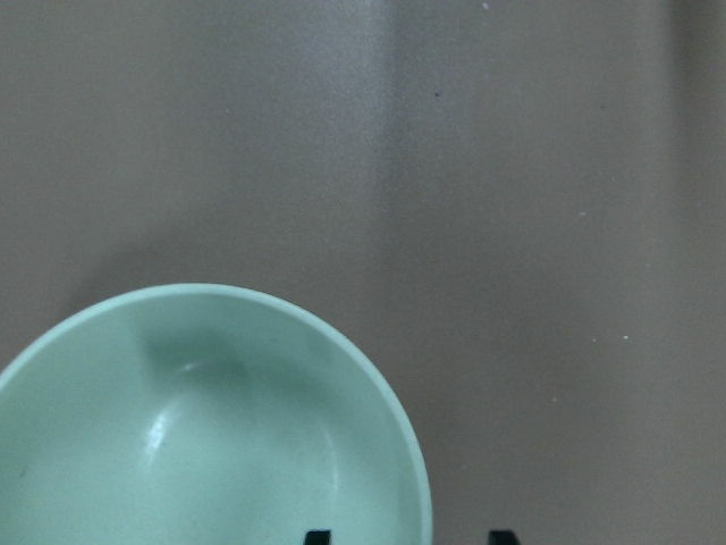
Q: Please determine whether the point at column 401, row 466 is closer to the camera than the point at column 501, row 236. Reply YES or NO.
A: YES.
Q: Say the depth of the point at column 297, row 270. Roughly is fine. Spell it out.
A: Twenty-one centimetres.
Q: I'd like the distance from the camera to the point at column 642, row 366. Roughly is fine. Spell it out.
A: Twenty-one centimetres.
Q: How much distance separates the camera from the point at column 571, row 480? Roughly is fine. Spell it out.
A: Twenty centimetres.
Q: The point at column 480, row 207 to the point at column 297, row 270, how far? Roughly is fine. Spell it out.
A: Eight centimetres.
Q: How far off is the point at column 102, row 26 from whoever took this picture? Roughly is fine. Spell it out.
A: Twenty-one centimetres.
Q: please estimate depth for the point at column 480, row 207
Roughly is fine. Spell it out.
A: Twenty-one centimetres.
